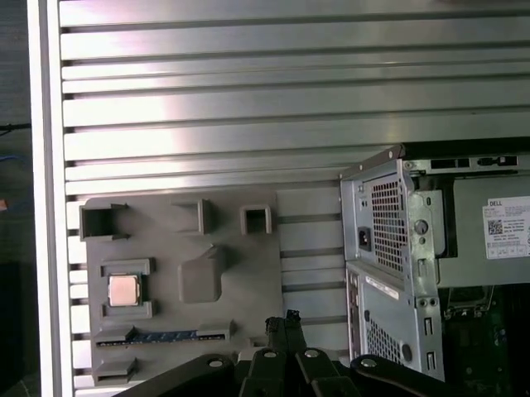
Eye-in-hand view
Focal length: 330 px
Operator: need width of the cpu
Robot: approx. 1.3 inches
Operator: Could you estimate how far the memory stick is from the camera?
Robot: approx. 14.1 inches
